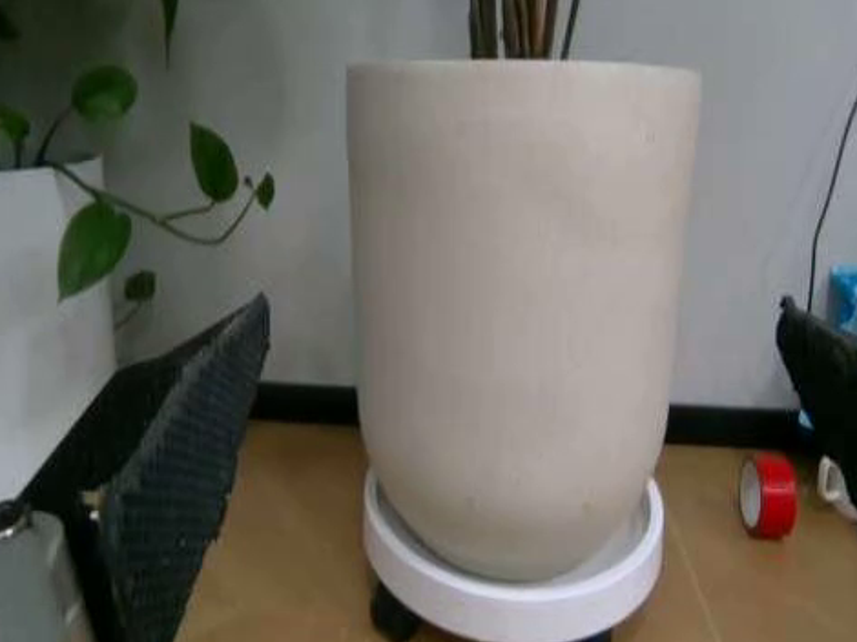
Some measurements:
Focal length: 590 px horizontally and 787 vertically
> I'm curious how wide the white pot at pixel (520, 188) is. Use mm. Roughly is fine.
347 millimetres
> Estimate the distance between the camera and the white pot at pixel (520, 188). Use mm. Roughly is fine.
538 millimetres
